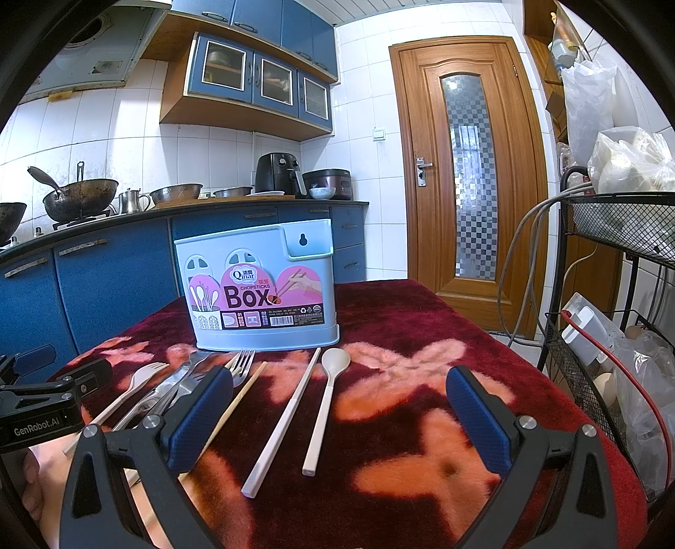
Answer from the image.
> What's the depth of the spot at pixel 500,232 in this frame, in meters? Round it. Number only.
1.24
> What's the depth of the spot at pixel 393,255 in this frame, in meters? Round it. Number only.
1.64
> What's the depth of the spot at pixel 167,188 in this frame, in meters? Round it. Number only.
0.72
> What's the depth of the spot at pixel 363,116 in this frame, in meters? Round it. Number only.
1.44
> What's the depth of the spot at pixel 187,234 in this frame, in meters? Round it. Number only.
0.69
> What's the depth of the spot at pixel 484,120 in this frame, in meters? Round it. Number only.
1.08
